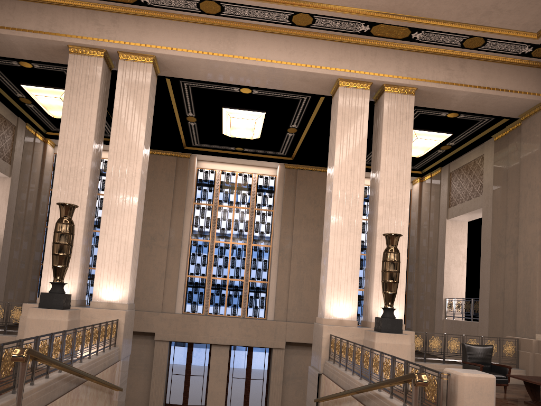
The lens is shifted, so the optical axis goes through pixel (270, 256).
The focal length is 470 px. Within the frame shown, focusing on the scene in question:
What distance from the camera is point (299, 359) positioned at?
1666cm

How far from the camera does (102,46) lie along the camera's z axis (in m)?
9.66

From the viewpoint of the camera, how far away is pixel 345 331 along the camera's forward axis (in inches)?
376

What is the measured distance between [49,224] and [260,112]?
6.27 metres

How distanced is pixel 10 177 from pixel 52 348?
10489mm

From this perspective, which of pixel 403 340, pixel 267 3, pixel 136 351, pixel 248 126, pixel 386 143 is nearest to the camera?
pixel 403 340

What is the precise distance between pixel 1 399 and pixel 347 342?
541 cm

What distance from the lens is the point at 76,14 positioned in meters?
9.66

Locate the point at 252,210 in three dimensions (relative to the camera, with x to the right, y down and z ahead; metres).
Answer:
(-0.68, -1.72, 17.28)

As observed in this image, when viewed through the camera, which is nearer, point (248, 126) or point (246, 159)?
point (248, 126)

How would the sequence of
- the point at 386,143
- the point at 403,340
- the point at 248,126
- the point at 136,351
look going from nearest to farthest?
1. the point at 403,340
2. the point at 386,143
3. the point at 248,126
4. the point at 136,351

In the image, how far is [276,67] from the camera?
9996mm

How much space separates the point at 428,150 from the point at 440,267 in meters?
3.87

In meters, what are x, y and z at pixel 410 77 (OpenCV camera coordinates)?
(3.10, -3.94, 10.27)

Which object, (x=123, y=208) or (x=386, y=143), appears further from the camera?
(x=386, y=143)

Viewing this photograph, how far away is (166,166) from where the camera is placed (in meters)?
16.5

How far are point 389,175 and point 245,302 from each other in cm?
834

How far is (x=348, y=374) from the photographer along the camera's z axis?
780cm

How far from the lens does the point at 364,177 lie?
1016 cm

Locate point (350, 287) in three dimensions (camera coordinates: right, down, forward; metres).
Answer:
(1.69, 0.67, 9.91)

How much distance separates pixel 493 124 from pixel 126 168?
9.53m

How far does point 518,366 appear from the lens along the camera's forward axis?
1026 centimetres

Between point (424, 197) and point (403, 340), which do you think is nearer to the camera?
point (403, 340)
